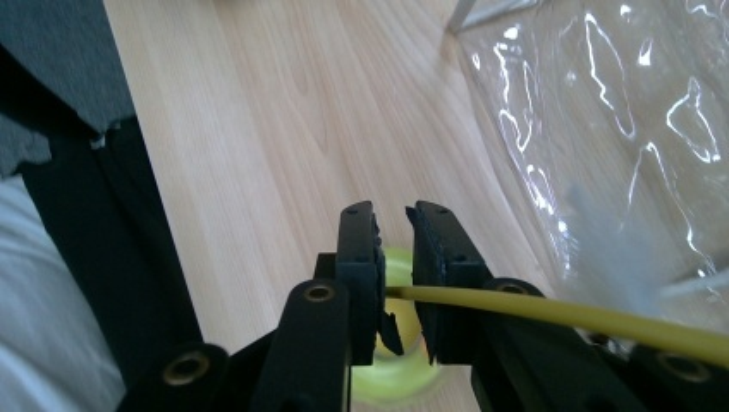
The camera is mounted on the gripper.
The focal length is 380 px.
The actual distance between pixel <317, 122> and pixel <196, 296> is close to 15.2 centimeters.
The estimated depth of pixel <171, 208> from the camera is 27.3 centimeters.
In this image, the depth of pixel <141, 210> is roughly 33.7 centimeters.
In this image, the depth of pixel <317, 122> is roughly 28.0 centimeters.
Pixel <461, 42> lies at roughly 28.7 centimeters from the camera.
